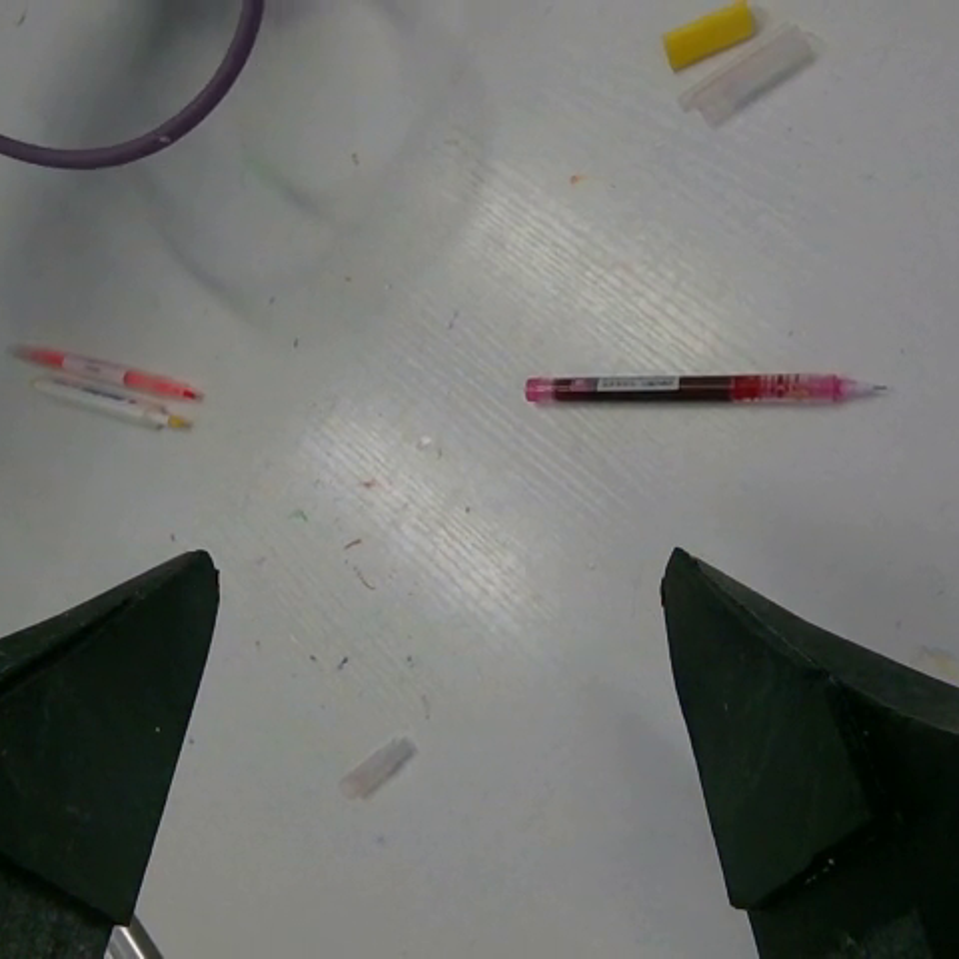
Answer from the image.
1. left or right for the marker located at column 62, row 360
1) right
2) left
2)
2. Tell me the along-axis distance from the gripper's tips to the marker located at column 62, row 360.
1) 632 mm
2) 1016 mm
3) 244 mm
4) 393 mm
3)
